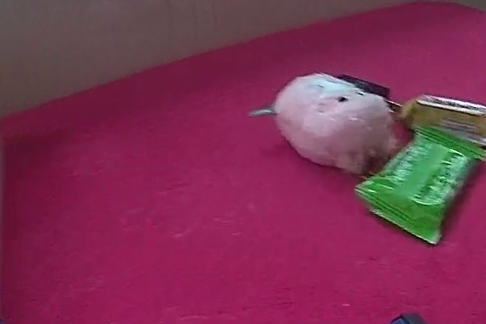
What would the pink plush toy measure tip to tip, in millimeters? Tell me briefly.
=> The longest side of the pink plush toy is approximately 80 millimetres.
